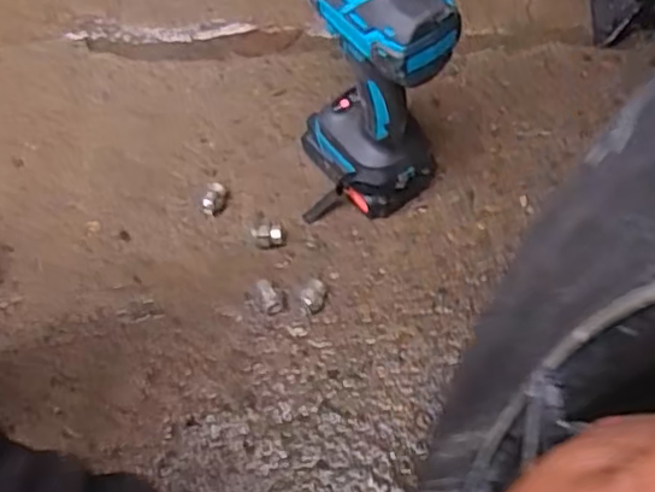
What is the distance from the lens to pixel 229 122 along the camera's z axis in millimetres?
740

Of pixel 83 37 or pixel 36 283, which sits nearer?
pixel 36 283

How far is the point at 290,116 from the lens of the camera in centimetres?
74.0

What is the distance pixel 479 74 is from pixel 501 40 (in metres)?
0.060

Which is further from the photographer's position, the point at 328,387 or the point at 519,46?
the point at 519,46

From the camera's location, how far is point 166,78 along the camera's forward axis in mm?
765

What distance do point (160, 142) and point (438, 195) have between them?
27.6cm

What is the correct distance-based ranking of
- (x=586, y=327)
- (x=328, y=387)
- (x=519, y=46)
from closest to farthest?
1. (x=586, y=327)
2. (x=328, y=387)
3. (x=519, y=46)

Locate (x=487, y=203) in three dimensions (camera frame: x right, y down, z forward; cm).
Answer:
(14.3, -3.8, 67.0)

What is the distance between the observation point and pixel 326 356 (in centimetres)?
60.8

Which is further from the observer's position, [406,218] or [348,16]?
[406,218]

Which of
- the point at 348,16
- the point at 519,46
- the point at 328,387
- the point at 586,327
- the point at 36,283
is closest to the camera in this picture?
the point at 586,327

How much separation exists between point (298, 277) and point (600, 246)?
1.378 ft

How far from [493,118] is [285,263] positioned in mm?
248

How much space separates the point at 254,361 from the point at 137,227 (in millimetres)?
178

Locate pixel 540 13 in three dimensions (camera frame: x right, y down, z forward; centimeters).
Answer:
(22.4, -24.3, 80.3)

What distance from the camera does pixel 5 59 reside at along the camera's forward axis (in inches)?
31.01

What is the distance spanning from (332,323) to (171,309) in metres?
0.142

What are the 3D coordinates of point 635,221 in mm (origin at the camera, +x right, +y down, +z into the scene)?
(92, -7, 225)

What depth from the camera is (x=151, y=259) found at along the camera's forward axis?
0.667 metres

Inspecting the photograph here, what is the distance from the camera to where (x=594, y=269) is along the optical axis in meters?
0.247

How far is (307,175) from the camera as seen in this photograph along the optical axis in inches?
27.42

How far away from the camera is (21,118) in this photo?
74.7cm
